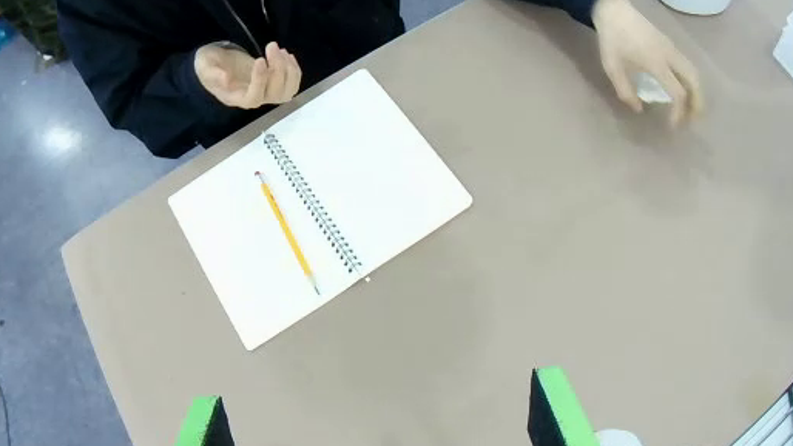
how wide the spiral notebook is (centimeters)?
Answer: Probably around 27.7 cm.
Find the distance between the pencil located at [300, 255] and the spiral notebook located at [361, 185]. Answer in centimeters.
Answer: Just about 9.9 cm.
